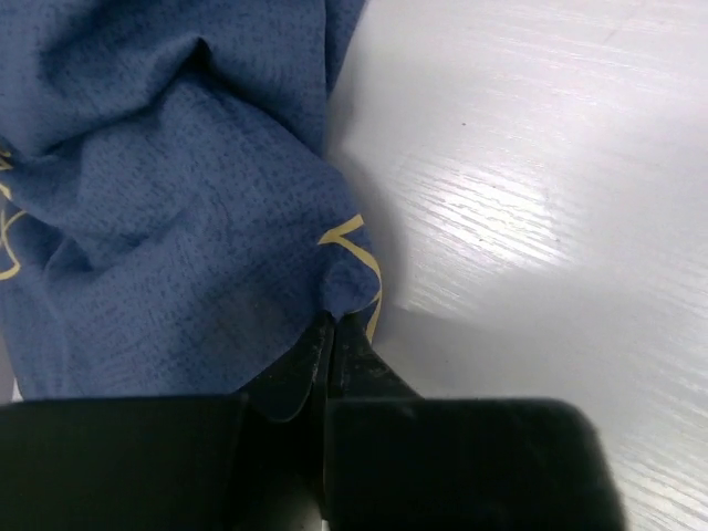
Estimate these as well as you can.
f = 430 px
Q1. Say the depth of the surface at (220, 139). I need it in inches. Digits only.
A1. 5.1

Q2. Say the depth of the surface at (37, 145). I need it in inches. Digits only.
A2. 5.7

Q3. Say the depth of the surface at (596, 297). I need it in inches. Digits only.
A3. 4.9

